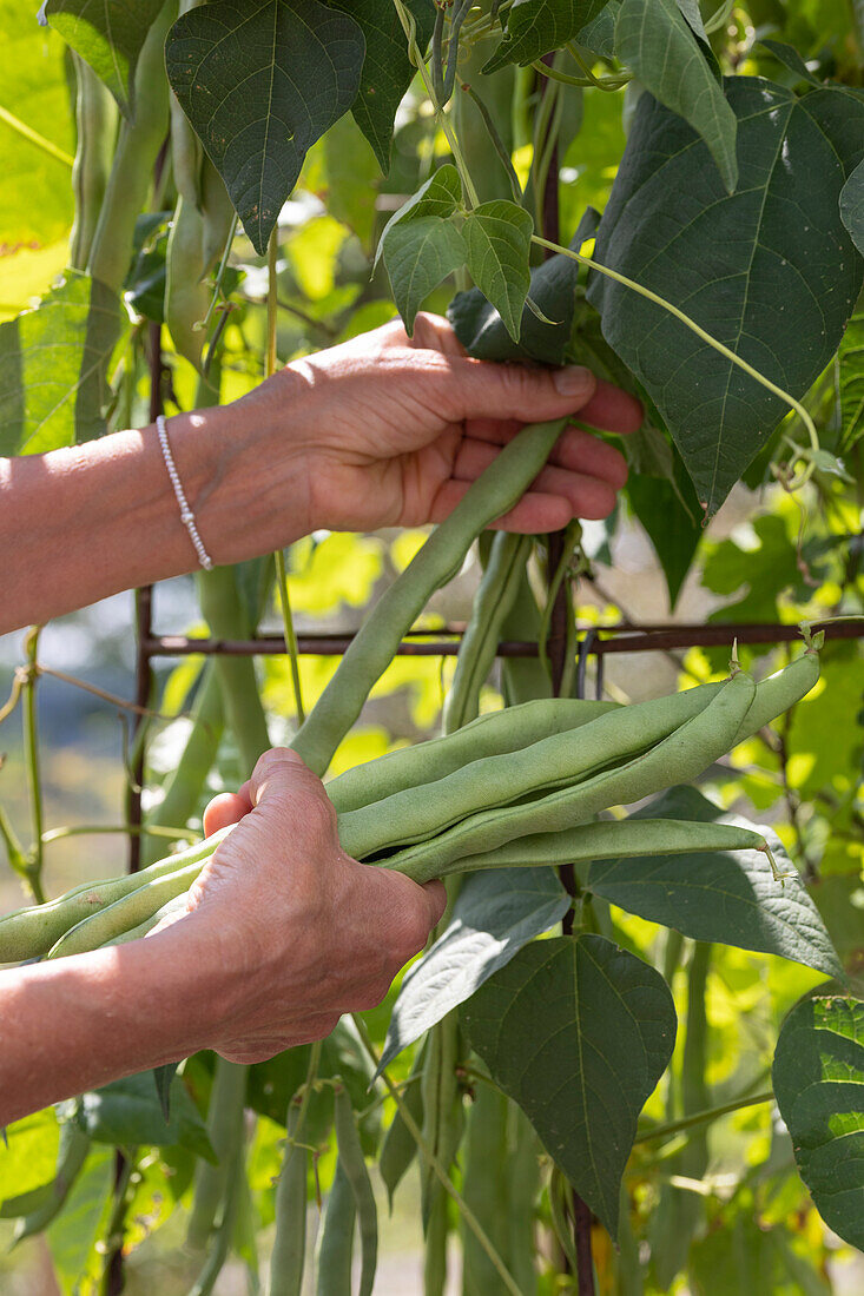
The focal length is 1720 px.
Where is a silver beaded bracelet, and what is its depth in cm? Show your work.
Position in the image: (182, 495)
Opposite edges: (158, 415), (206, 570)
Apparent span = √((206 − 158)² + (570 − 415)²) = 162 px
Physical span ≈ 7.5 cm
Distance = focal length × physical span / apparent span = 1720 × 7.5 / 162 = 79.6 cm
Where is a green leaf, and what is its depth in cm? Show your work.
Position in the image: (576, 1051)
Opposite edges: (555, 937), (613, 1235)
Apparent span = √((613 − 555)² + (1235 − 937)²) = 304 px
Physical span ≈ 12.3 cm
Distance = focal length × physical span / apparent span = 1720 × 12.3 / 304 = 69.6 cm
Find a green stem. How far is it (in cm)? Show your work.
Position in the image: (692, 328)
Opposite edges: (533, 235), (816, 431)
Apparent span = √((816 − 533)² + (431 − 235)²) = 344 px
Physical span ≈ 12.6 cm
Distance = focal length × physical span / apparent span = 1720 × 12.6 / 344 = 63.0 cm
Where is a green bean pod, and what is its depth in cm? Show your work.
Position in the image: (520, 773)
Opposite edges: (342, 840), (723, 687)
Apparent span = √((723 − 342)² + (840 − 687)²) = 411 px
Physical span ≈ 15.1 cm
Distance = focal length × physical span / apparent span = 1720 × 15.1 / 411 = 63.2 cm
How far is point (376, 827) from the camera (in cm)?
63.0
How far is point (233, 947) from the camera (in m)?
0.58
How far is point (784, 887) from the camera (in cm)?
67.7
